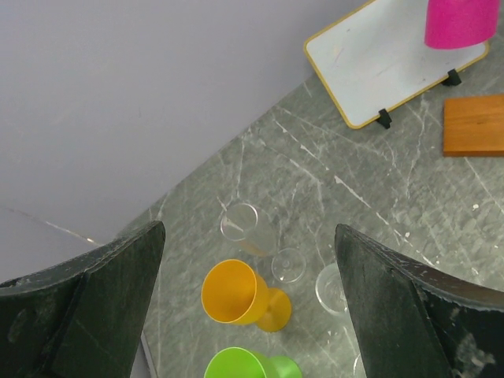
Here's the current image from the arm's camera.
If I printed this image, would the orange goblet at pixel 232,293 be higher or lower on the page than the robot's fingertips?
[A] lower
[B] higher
A
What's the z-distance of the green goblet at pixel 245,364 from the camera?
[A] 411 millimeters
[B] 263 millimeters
A
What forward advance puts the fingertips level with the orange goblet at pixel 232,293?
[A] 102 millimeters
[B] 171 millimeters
A
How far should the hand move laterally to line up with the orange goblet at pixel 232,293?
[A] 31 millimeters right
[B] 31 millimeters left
B
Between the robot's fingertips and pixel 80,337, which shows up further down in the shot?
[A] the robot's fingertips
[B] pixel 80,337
B
